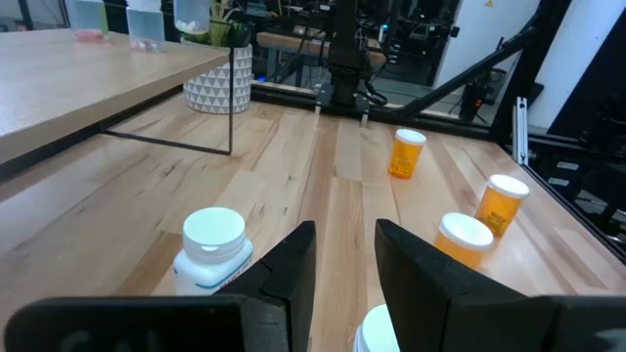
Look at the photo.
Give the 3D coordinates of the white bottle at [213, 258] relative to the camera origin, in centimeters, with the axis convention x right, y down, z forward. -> [-6.3, 4.9, 19.5]
